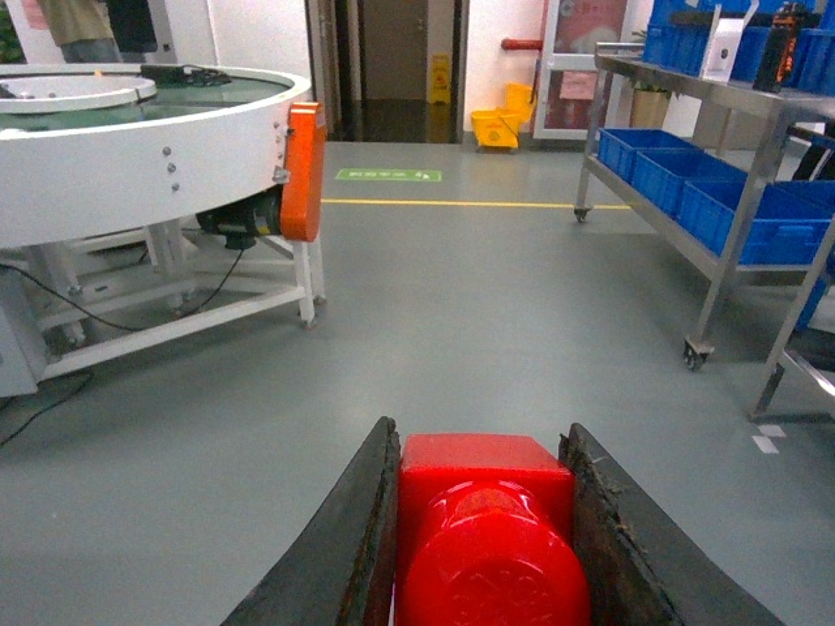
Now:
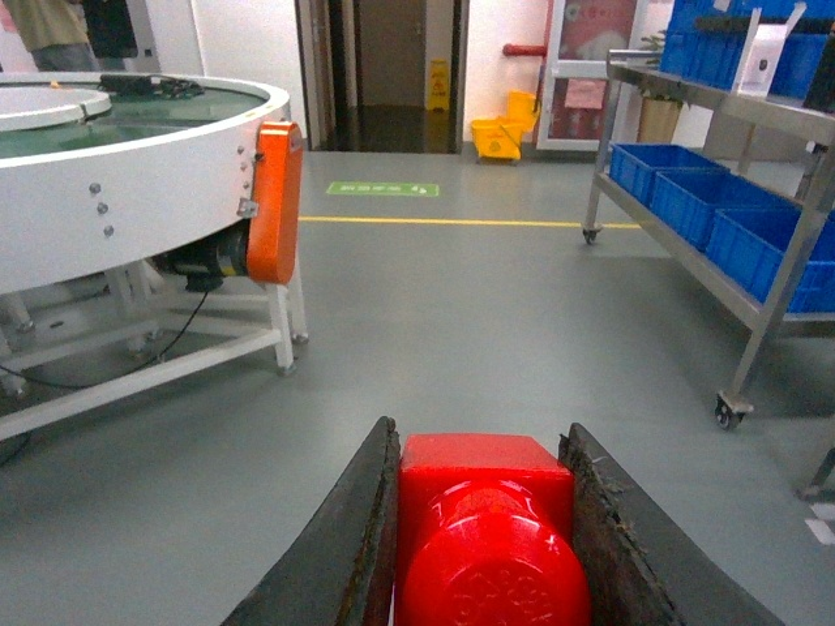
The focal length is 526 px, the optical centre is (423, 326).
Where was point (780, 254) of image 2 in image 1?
[733, 214]
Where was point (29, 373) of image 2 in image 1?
[83, 326]
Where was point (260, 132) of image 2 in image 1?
[291, 111]
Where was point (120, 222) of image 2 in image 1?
[184, 180]
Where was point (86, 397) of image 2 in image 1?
[143, 337]
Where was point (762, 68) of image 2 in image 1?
[724, 56]
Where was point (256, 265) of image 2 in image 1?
[288, 224]
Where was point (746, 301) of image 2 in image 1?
[708, 257]
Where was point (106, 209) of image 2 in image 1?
[174, 168]
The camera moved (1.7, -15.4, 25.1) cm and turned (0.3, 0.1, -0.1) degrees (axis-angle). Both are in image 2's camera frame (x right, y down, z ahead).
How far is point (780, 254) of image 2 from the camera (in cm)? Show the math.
Match in image 1: (733, 214)
Lens distortion: small
With the camera's turn undone = (733, 214) rotated by (-0.3, -0.1, 0.1) degrees = (732, 218)
Shift in x = 732 - 780 = -48 px
Pixels from centre = 732 - 423 = 309 px
Depth = (focal length × move right - pixels from centre × move ahead) / shift = (526 × 1.7 - 309 × 25.1) / (-48) = (894.2 - 7755.9) / (-48) = -6861.7 / (-48) = 143.0 cm
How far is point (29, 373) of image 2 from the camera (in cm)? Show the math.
Match in image 1: (83, 326)
Lens distortion: small
With the camera's turn undone = (83, 326) rotated by (-0.3, -0.1, 0.1) degrees = (82, 328)
Shift in x = 82 - 29 = 53 px
Pixels from centre = 82 - 423 = -341 px
Depth = (focal length × move right - pixels from centre × move ahead) / shift = (526 × 1.7 - (-341) × 25.1) / 53 = (894.2 - (-8559.1)) / 53 = 9453.3 / 53 = 178.4 cm
